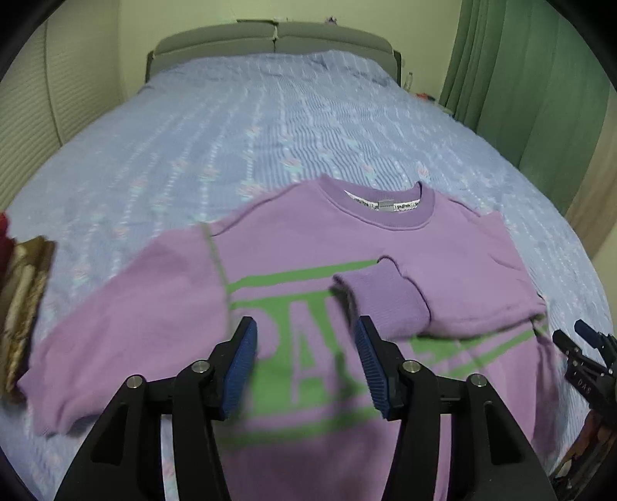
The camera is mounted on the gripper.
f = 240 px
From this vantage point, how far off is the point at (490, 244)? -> 23.6 centimeters
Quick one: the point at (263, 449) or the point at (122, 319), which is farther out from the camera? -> The point at (122, 319)
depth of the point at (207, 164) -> 27.6 centimeters
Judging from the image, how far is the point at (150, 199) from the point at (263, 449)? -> 27.3 centimeters
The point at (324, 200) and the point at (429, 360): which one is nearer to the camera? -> The point at (429, 360)
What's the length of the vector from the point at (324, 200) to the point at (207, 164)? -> 16.8 centimeters
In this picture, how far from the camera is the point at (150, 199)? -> 23.1 centimeters
